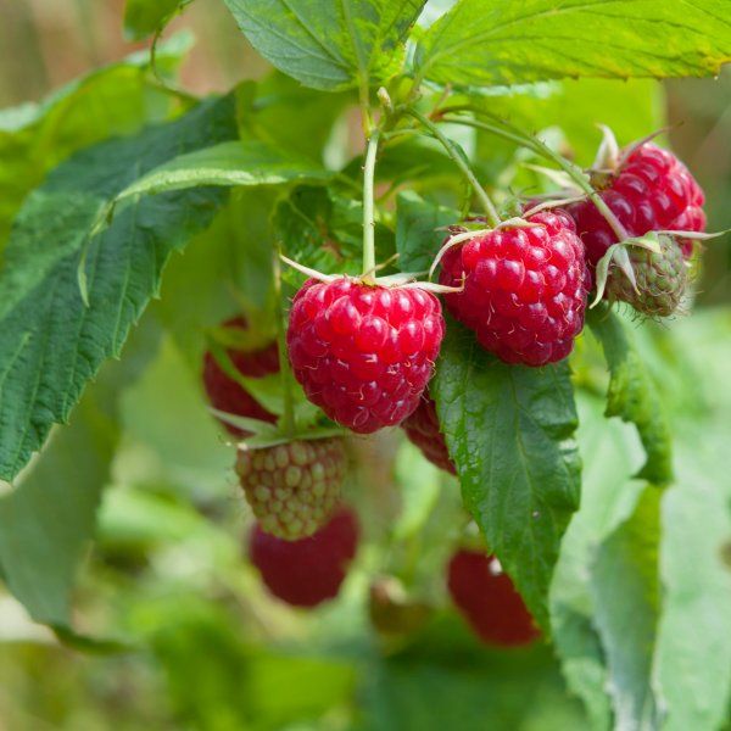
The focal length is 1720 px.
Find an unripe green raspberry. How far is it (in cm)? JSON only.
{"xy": [293, 485], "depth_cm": 24.5}
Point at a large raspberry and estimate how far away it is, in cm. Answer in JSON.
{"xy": [364, 350], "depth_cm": 21.2}
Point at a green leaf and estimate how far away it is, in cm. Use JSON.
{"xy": [511, 456], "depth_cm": 22.3}
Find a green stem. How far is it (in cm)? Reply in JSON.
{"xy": [554, 158], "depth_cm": 22.2}
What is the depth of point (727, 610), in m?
0.295
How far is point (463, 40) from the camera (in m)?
0.233
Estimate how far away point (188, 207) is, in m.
0.246
